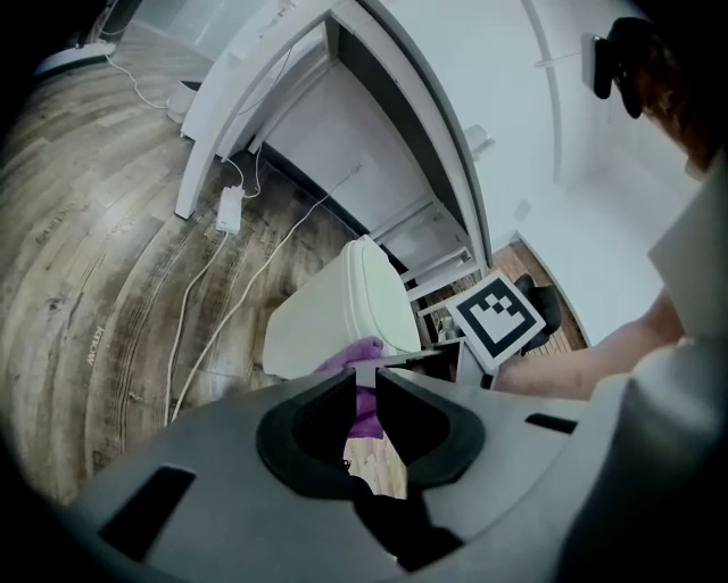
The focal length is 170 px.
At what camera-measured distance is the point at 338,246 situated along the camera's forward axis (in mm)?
1116

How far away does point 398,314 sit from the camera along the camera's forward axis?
33.3 centimetres

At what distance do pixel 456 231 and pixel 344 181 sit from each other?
2.713 feet

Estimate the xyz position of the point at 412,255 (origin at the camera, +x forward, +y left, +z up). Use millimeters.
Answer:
(1775, -515, 320)

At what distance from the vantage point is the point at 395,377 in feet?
0.279

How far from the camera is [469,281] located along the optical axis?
1725 millimetres

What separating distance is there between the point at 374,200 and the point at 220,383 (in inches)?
53.58

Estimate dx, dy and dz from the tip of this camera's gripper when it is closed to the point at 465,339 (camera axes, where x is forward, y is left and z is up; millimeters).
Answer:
(7, -70, 12)

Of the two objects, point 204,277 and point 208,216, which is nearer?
point 204,277

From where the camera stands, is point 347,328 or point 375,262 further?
point 375,262

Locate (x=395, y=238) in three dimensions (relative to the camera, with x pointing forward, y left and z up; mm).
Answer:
(1569, -295, 443)

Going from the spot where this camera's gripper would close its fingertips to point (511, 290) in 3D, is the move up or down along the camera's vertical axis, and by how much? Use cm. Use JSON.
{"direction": "up", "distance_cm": 4.9}

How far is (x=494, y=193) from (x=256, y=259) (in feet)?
6.065

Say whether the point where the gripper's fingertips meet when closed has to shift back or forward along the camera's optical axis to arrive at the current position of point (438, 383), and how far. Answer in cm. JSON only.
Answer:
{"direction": "back", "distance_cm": 3.7}

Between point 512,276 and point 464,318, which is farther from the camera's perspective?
point 512,276

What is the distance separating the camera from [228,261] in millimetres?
484

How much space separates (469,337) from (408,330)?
0.230 meters

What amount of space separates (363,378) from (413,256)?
5.806 ft

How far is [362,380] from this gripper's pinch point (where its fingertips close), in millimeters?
59

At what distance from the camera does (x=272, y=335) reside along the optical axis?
0.453 metres

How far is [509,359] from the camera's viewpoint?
0.099 m

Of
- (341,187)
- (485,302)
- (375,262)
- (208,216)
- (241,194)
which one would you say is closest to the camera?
(485,302)

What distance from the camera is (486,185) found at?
1159 mm

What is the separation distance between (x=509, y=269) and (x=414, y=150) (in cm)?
154.1

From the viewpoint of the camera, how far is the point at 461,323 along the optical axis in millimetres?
122

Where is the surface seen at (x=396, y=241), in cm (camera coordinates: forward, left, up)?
(160.6, -31.2, 42.0)

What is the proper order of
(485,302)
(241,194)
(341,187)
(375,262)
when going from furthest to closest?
(341,187), (241,194), (375,262), (485,302)
